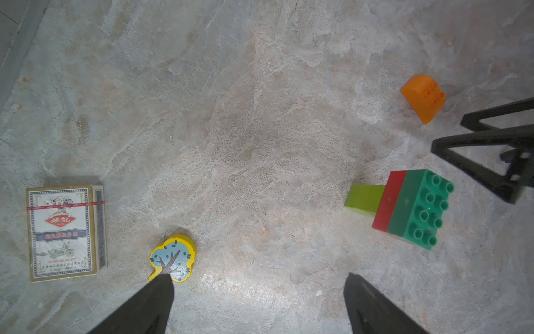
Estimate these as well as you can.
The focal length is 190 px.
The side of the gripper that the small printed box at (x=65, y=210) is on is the left.
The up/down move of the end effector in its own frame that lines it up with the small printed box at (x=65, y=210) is 2.5 cm down.
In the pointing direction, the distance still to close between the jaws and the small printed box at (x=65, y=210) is 9.0 cm.
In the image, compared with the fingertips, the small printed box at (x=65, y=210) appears higher.
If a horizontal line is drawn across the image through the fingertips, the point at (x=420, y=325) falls below it.
